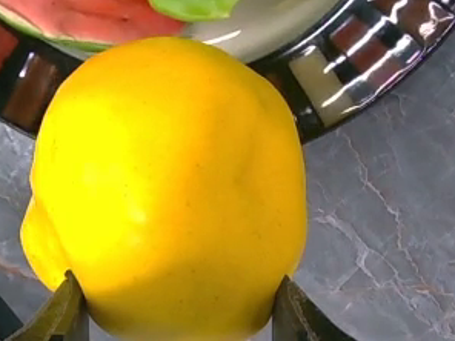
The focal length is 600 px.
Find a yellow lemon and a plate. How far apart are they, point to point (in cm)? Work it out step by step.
Yellow lemon: at (169, 165), depth ≈ 11.8 cm
Plate: at (337, 36), depth ≈ 20.2 cm
Difference in the image plane ≈ 7.3 cm
Depth difference = 20.2 - 11.8 = 8.4 cm
Total distance = √(difference in the image plane² + depth difference²) = √(7.3² + 8.4²) = 11.1 cm
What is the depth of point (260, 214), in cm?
12.7
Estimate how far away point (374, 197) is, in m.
0.248
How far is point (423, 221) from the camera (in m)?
0.250
